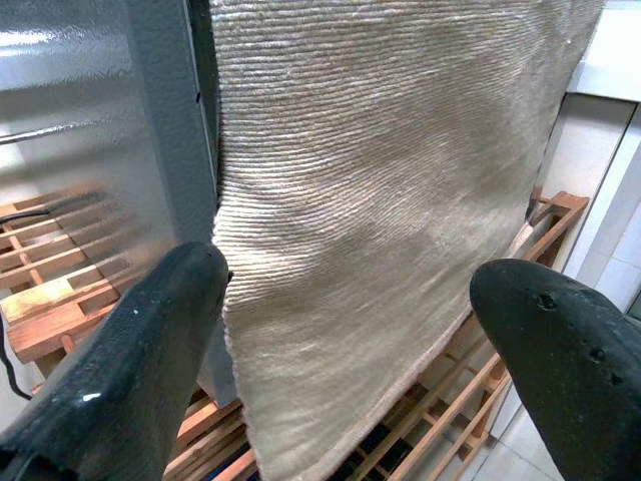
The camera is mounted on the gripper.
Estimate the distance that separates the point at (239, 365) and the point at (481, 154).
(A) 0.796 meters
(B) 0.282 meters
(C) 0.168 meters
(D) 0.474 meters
C
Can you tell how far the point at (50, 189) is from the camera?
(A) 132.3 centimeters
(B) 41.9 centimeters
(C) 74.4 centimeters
B
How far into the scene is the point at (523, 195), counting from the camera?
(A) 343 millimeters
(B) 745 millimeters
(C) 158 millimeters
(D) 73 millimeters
A
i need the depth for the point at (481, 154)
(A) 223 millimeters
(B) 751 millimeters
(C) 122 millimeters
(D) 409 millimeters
A
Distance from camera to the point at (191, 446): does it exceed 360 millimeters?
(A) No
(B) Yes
A
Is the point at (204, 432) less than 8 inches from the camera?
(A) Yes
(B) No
B
